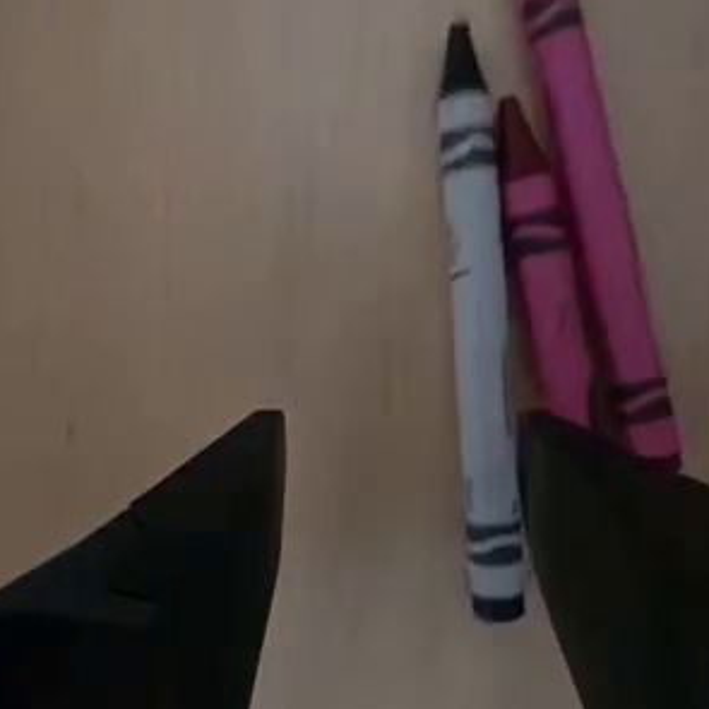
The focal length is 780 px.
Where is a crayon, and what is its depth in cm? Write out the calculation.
Pixel: (465, 109)
Opposite edges: (459, 24), (499, 621)
Apparent span = sqrt((499 - 459)**2 + (621 - 24)**2) = 598 px
Real span ~ 9.3 cm
Distance from the camera = focal length * real span / apparent span = 780 * 9.3 / 598 = 12.1 cm
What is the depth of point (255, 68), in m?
0.12
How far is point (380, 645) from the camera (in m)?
0.13
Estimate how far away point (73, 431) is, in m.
0.12
